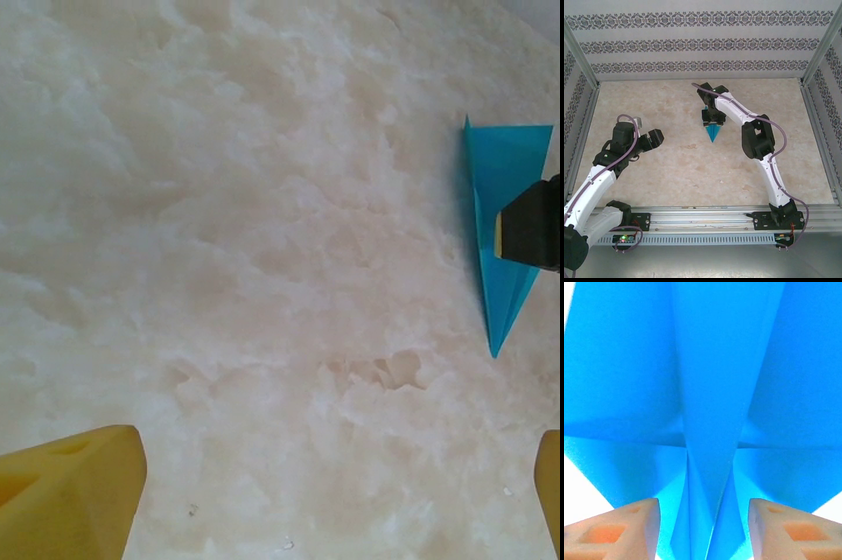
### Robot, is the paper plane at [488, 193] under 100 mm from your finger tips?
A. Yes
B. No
B

